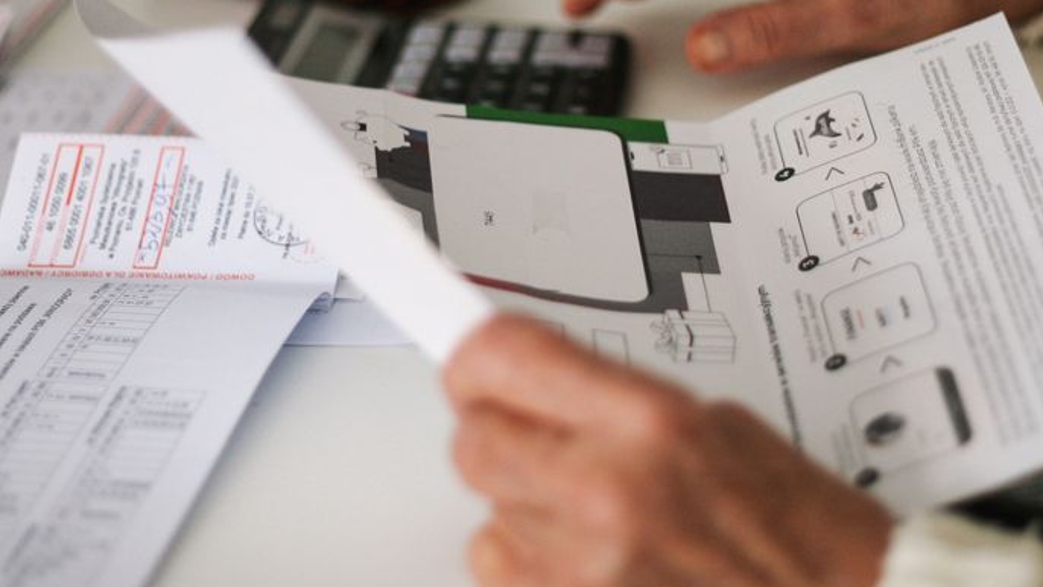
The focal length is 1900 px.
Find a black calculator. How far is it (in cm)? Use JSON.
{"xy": [446, 55], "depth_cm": 55.9}
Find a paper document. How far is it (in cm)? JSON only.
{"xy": [732, 248], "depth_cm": 47.2}
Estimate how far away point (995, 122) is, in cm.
47.1
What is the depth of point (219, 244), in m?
0.482
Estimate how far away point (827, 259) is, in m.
0.463
